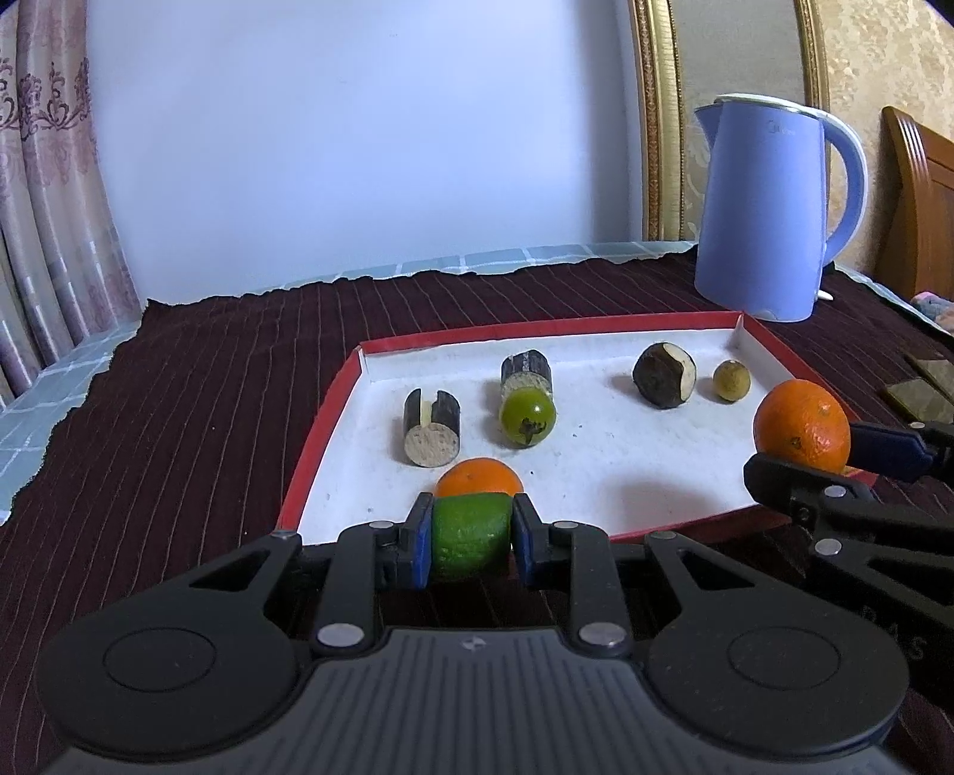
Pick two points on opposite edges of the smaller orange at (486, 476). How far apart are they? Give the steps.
Actual size ≈ 3.6 cm
Endpoints: (440, 477), (517, 476)
Apparent size = √((517 - 440)² + (477 - 476)²) = 77 px
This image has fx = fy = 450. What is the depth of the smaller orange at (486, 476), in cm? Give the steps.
Distance = focal length × actual size / apparent size = 450 × 3.6 / 77 = 21.0 cm
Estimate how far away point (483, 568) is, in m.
0.122
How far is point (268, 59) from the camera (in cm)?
62.5
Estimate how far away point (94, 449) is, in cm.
29.7
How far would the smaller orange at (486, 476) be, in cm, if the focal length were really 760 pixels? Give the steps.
Distance = focal length × actual size / apparent size = 760 × 3.6 / 77 = 35.5 cm
